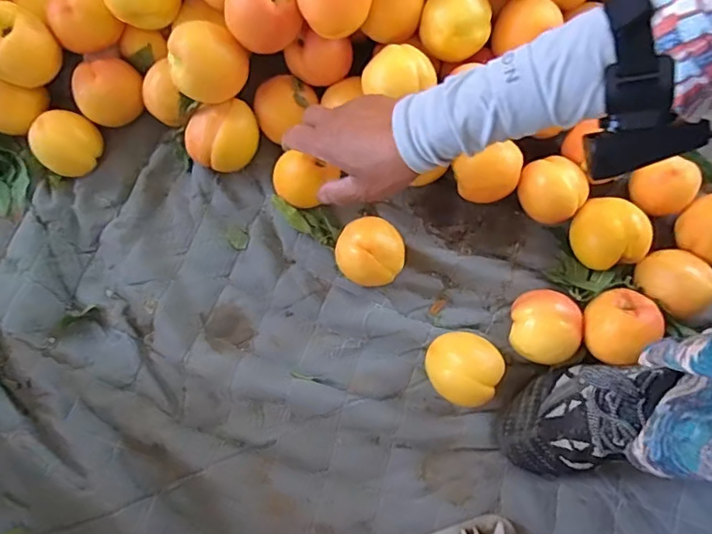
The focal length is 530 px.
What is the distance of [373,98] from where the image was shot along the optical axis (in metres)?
0.408

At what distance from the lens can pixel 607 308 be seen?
0.458 metres

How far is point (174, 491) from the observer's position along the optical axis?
1.614 feet

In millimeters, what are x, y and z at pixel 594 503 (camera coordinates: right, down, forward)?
(214, 212, 477)

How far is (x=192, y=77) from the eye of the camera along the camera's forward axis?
1.498 feet

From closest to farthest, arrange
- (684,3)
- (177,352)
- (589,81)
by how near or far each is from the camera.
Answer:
(684,3), (589,81), (177,352)

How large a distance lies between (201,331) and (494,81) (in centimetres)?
35.3

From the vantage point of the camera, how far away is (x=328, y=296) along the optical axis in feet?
1.698

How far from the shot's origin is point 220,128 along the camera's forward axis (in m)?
0.492

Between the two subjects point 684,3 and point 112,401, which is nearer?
point 684,3

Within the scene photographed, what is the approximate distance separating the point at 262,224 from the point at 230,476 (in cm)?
23.8

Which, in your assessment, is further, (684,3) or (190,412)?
(190,412)

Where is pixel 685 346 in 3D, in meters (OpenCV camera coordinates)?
(0.176, 0.042, 0.283)

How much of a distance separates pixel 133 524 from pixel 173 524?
0.113ft

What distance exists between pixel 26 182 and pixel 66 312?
137 mm

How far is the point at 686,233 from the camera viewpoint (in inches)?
18.89

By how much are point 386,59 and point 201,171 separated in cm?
21.2

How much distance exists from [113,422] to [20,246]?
19.4cm

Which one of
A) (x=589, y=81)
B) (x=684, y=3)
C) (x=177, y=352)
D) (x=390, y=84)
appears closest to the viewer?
(x=684, y=3)

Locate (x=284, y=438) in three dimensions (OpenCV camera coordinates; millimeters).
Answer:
(-66, 159, 490)

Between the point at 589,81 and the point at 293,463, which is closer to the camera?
the point at 589,81

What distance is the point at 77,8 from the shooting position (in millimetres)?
477

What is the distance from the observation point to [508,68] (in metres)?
0.327
